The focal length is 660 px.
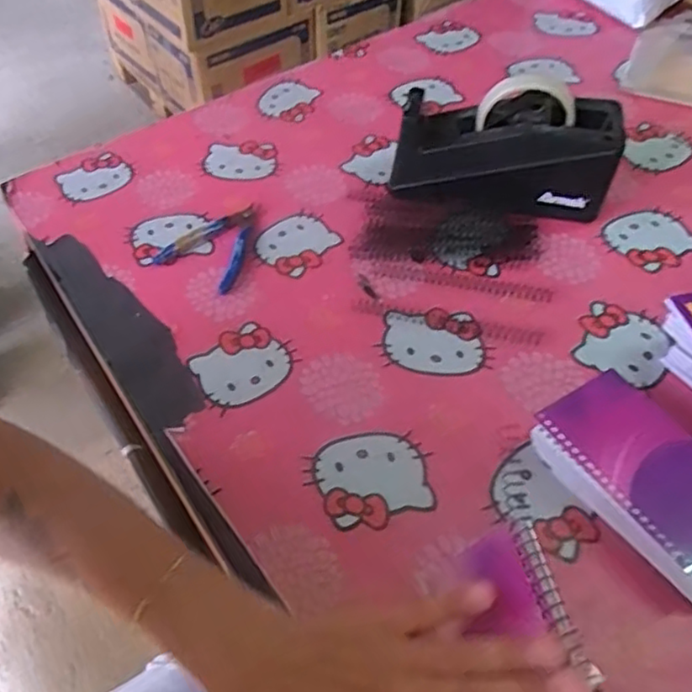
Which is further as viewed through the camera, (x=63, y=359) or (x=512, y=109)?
(x=63, y=359)

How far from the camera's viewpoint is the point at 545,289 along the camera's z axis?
1.993 ft

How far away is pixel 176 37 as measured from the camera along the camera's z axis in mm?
1963

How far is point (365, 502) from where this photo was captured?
473mm

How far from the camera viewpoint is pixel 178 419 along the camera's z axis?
0.504m

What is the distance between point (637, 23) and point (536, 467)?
71.9 cm

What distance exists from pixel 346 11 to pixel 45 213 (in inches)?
72.64

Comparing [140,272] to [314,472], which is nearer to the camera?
[314,472]

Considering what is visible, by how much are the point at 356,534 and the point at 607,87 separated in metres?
0.667

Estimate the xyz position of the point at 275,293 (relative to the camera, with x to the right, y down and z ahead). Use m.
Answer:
(-0.066, -0.048, 0.598)

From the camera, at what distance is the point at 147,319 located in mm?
575

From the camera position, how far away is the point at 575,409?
484 millimetres

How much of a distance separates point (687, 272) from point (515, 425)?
0.813ft

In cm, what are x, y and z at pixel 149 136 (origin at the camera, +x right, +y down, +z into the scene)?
(-23.6, -25.1, 75.7)

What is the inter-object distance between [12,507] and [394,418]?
27.7 cm

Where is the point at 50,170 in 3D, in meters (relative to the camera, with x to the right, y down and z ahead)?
(-0.333, -0.198, 0.704)

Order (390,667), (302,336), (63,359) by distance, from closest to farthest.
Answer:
(390,667) < (302,336) < (63,359)

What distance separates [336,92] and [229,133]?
0.531ft

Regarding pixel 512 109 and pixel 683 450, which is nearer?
pixel 683 450

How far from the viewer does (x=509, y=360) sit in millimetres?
558

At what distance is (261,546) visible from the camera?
1.474 ft

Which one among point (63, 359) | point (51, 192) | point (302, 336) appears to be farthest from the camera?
point (63, 359)

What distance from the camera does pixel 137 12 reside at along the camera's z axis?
80.67 inches
